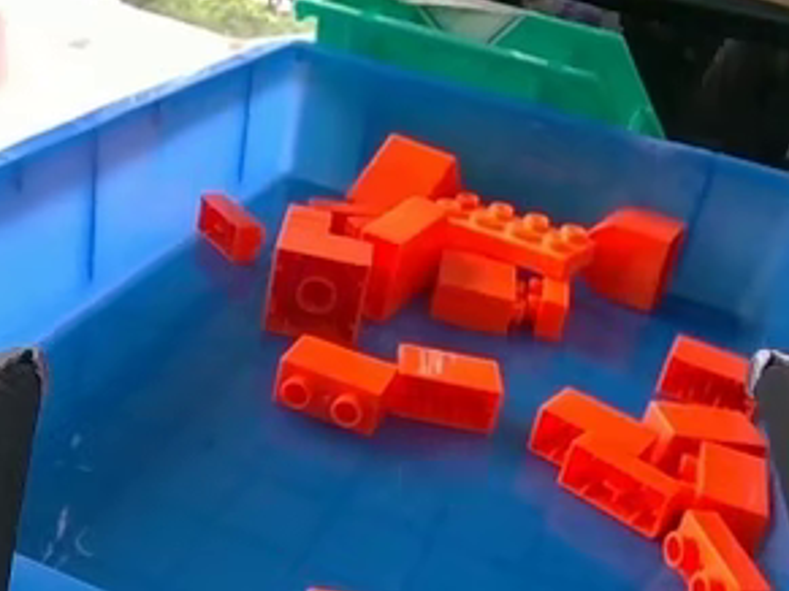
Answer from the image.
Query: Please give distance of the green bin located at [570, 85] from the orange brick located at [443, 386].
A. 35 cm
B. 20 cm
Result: B
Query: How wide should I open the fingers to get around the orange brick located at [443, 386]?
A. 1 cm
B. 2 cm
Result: B
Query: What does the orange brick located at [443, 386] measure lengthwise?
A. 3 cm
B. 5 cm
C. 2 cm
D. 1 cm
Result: A
